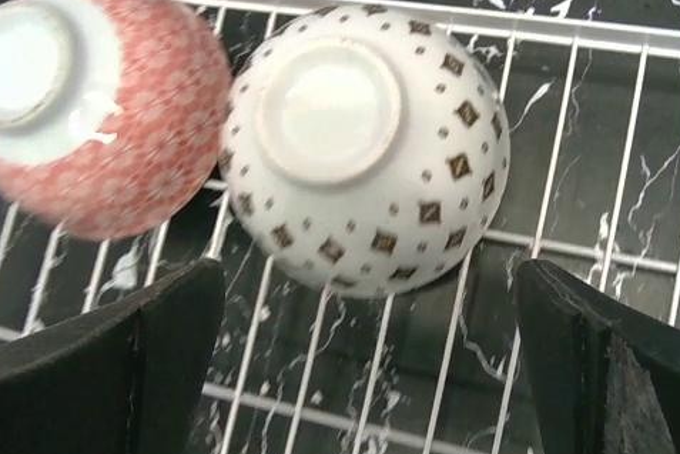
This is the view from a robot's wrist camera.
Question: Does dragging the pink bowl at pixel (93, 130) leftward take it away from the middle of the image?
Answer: yes

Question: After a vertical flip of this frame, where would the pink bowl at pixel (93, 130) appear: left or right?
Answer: left

